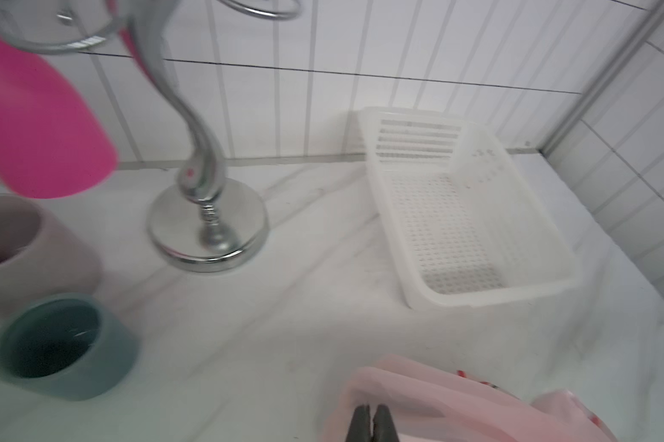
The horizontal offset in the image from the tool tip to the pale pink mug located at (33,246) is 30 cm to the left.
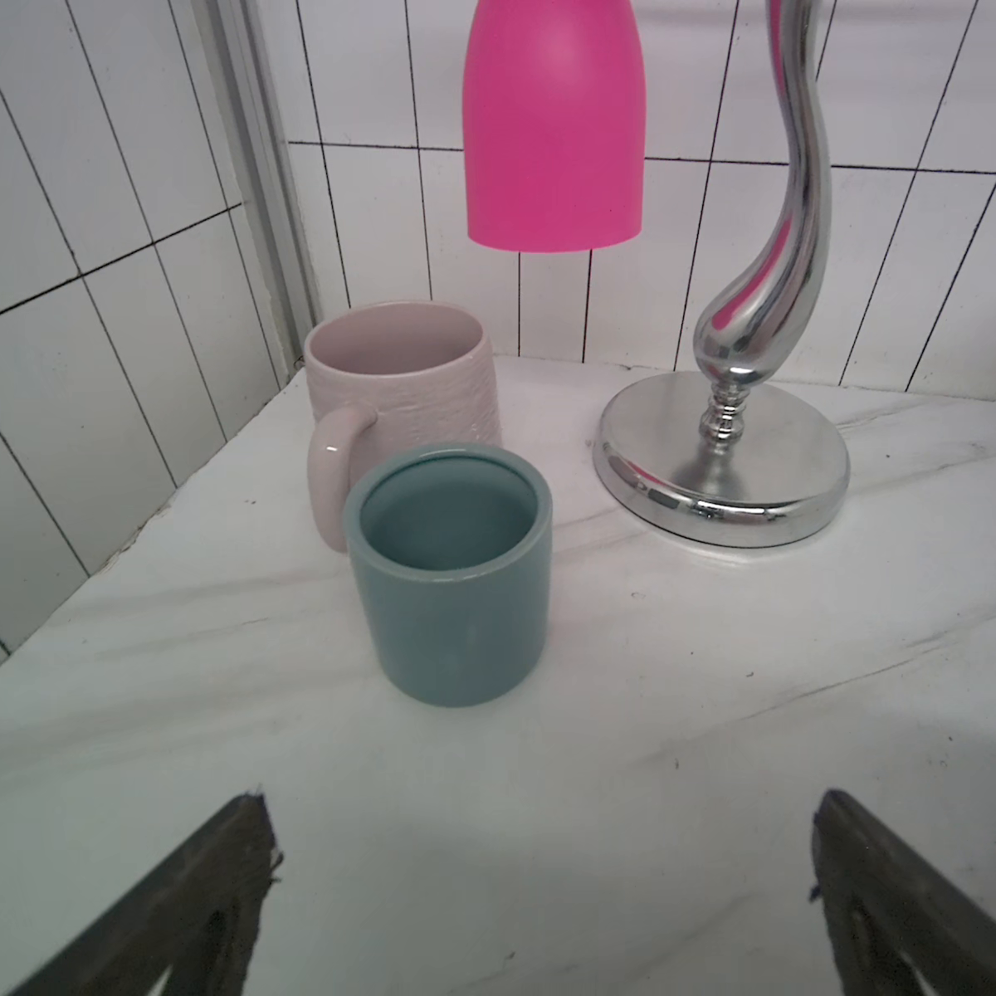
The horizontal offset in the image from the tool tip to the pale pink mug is 6 cm to the left.
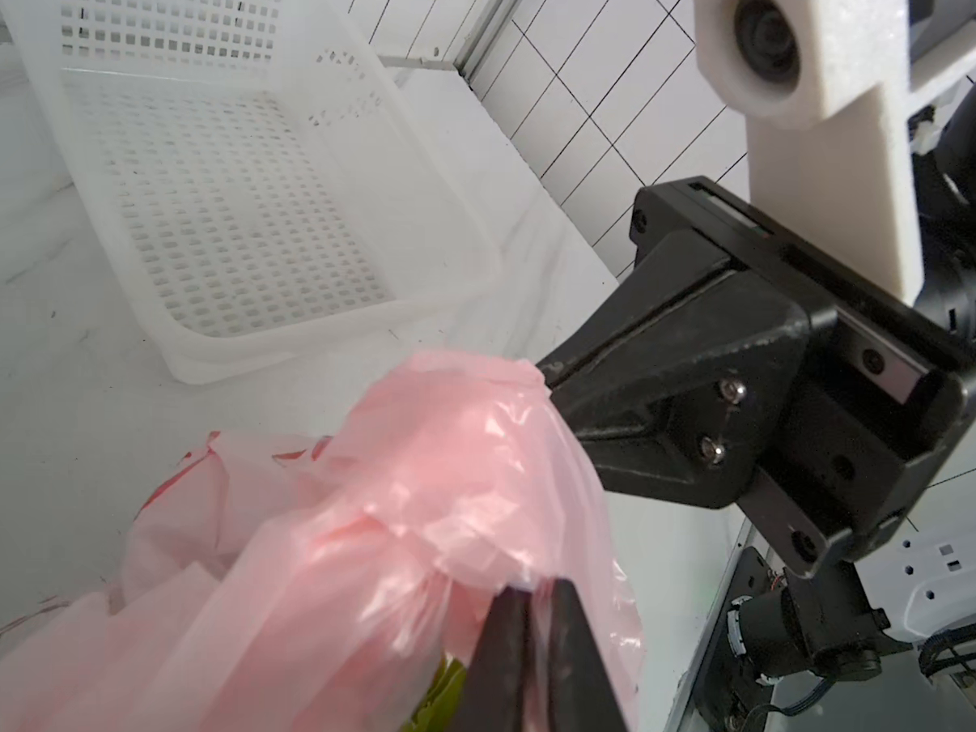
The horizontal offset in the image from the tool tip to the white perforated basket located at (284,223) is 20 cm to the left.
